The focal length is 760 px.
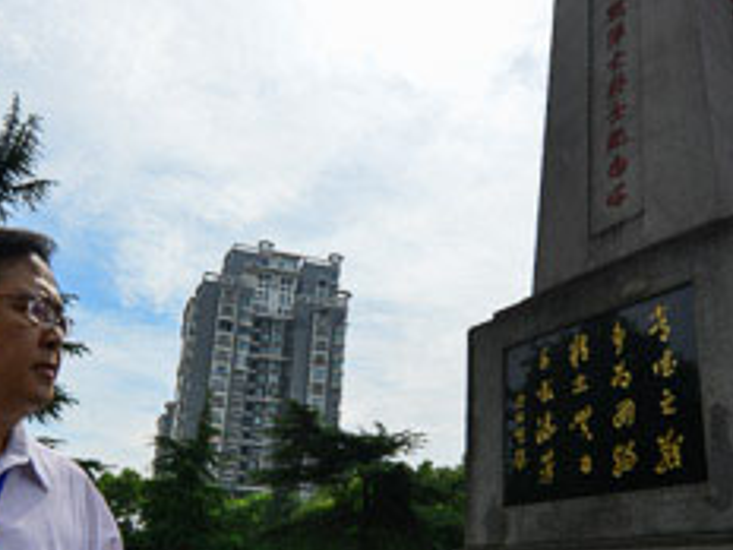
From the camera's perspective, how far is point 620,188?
7007mm

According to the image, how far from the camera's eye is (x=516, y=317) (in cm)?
706

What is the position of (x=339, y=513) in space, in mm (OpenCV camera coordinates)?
(-742, 6761, 20455)

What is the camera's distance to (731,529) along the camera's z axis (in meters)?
4.79

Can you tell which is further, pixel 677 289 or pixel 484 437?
pixel 484 437

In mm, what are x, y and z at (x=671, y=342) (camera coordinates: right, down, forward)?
(2254, 549, 5689)

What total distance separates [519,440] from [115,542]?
214 inches

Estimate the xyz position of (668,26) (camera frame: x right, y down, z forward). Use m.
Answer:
(2.68, -2.11, 7.32)

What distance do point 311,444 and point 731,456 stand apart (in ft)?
55.3

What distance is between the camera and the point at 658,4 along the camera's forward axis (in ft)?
24.6

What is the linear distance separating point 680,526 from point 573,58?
486 centimetres

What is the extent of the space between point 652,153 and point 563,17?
230 centimetres

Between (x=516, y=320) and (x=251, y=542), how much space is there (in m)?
21.4

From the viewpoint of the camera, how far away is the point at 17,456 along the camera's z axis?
1359mm

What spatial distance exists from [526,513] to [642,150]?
3310 mm

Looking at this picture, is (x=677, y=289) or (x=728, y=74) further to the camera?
(x=728, y=74)

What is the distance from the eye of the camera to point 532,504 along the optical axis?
621 centimetres

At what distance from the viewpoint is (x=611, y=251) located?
6.86 meters

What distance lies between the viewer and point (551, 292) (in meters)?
6.81

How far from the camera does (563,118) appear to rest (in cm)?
793
